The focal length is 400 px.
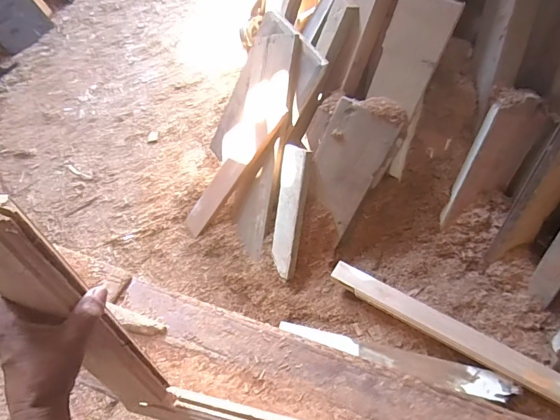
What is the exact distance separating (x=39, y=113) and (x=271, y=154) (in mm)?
1253

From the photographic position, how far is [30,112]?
188.0cm

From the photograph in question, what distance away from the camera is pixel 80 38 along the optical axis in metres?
2.142

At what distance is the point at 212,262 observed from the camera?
56.80 inches

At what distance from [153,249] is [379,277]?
0.823 metres

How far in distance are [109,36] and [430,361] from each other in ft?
7.079

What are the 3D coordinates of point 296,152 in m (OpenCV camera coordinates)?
(0.052, -0.174, 1.226)

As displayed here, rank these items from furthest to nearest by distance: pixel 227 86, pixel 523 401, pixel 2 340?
pixel 227 86
pixel 523 401
pixel 2 340

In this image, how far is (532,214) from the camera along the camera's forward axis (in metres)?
1.010

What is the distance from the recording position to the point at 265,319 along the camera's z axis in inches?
50.58

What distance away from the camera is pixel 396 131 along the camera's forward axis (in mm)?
1098

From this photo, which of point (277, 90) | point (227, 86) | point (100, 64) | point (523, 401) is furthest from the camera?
point (100, 64)

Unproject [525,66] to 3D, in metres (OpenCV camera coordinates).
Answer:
(0.638, -0.374, 1.030)

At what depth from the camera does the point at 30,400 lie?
36.1 centimetres

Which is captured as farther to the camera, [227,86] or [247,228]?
[227,86]

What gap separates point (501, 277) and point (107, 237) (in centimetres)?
136.3

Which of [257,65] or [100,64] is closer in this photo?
[257,65]

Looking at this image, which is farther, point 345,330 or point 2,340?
point 345,330

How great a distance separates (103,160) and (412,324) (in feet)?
4.558

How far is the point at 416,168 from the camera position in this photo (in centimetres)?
119.7

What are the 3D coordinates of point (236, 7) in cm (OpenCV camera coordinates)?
(-22.9, -108.3, 215.5)

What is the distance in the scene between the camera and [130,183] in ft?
5.461

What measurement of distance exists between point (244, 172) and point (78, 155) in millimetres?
860
